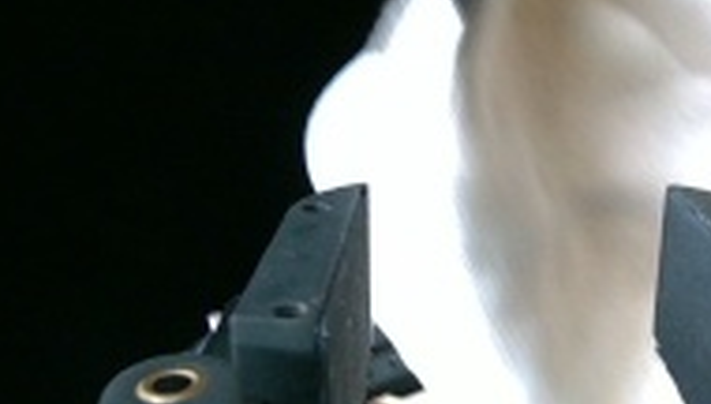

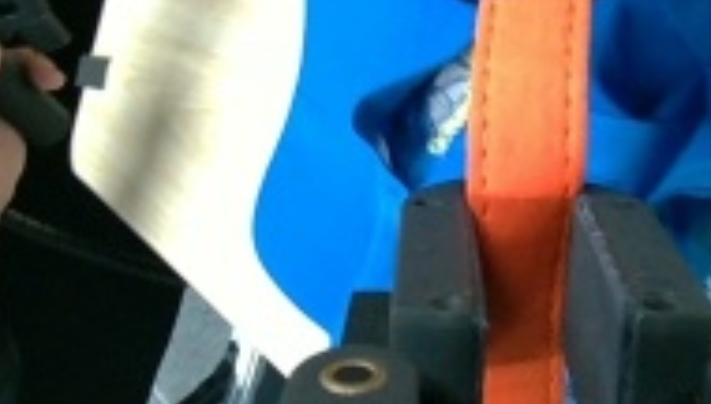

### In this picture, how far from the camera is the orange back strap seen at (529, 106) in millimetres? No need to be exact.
114

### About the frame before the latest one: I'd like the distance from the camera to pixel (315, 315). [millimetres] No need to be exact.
75

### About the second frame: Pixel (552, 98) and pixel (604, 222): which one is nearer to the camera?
pixel (604, 222)

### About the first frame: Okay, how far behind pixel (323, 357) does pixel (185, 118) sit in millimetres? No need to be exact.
1154

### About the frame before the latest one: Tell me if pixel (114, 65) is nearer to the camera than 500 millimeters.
No.

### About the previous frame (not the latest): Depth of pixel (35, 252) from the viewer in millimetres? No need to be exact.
1163

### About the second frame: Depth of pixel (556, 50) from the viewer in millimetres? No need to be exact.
116

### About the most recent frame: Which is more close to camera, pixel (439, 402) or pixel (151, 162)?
pixel (439, 402)

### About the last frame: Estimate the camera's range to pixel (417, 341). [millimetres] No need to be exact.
77

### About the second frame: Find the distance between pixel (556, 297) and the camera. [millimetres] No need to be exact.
112

